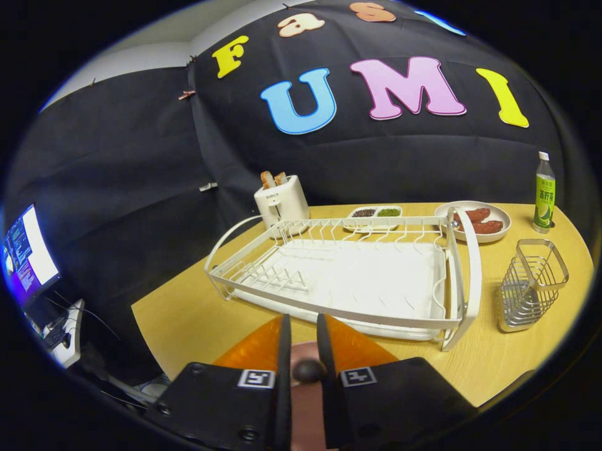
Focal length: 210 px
### For this image, determine the depth of the orange plate located at (251, 351).
That's 3.4 in.

### Report the point-to-point distance between the wooden table located at (180, 319) and the orange plate located at (251, 351).
It comes to 14.2 in.

### Tell me if the spot at pixel (276, 364) is nearer to the camera than 5.9 in.
Yes.

### Find which of the spot at pixel (209, 280) and the white toaster located at (281, 200) lies farther from the camera.
That's the white toaster located at (281, 200).

